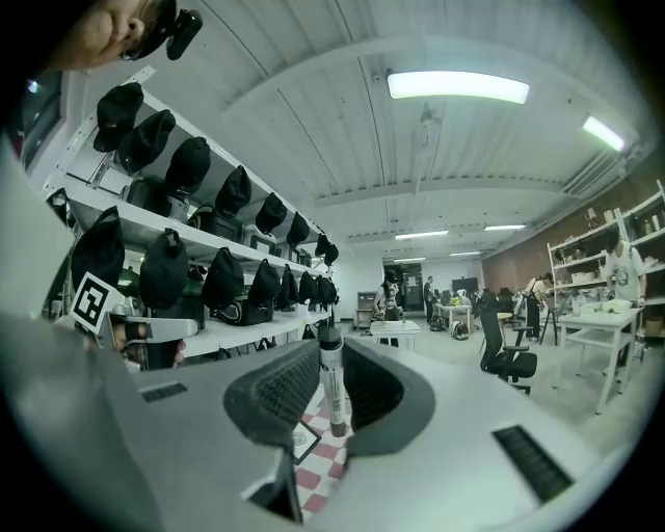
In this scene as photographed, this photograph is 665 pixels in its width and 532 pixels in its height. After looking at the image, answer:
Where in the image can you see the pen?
(331, 384)

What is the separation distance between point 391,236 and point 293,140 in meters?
3.313

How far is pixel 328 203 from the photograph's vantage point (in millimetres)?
2545

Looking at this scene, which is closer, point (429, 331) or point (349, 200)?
point (349, 200)

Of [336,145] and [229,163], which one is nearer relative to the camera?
[229,163]

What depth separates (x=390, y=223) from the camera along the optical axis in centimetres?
357.5

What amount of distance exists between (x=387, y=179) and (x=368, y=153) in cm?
59.6

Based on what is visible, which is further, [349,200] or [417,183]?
[349,200]

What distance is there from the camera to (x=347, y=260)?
200.43 inches

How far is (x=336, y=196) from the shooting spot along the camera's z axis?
2.510 meters

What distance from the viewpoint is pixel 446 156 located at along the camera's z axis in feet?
5.029

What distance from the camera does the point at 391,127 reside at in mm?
1291

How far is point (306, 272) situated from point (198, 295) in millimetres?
740

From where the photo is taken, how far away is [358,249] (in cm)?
495.4

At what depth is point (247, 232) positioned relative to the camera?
3.026 feet

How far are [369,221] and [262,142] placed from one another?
8.805 ft

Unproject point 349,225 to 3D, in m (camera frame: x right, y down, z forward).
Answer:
(0.423, -0.920, 3.796)

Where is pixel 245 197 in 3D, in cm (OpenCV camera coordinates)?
(-39.0, -29.4, 62.3)
